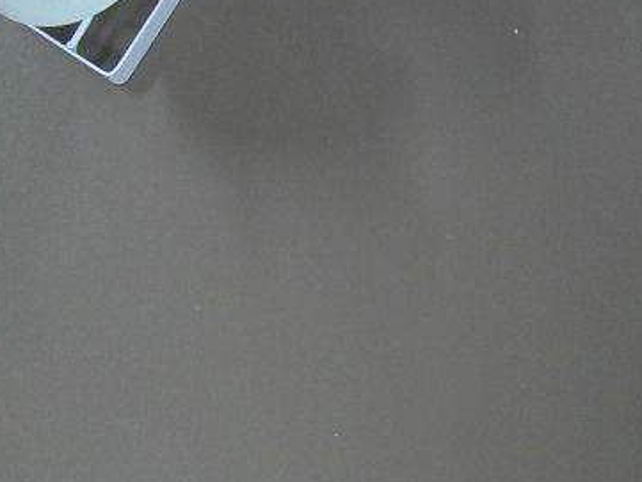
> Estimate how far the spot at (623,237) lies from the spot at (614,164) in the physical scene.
About 0.034 metres.
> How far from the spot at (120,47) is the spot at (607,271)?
About 0.252 metres.
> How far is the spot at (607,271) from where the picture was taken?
About 0.371 metres.
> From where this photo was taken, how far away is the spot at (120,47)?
About 0.408 metres.
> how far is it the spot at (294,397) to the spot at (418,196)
About 0.110 metres.
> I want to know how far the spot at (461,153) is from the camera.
About 0.385 metres.
